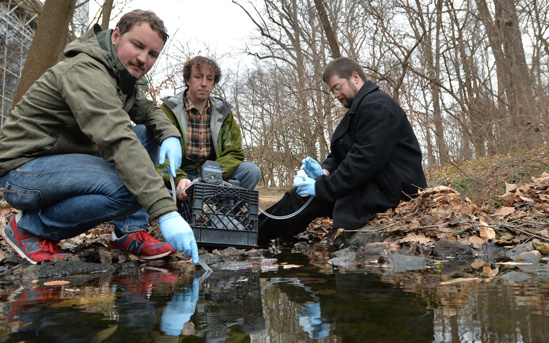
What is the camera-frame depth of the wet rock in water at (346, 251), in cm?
329.1
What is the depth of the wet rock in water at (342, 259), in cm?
283.0
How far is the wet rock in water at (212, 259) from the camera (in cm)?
301.6
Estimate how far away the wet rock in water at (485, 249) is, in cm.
301.6
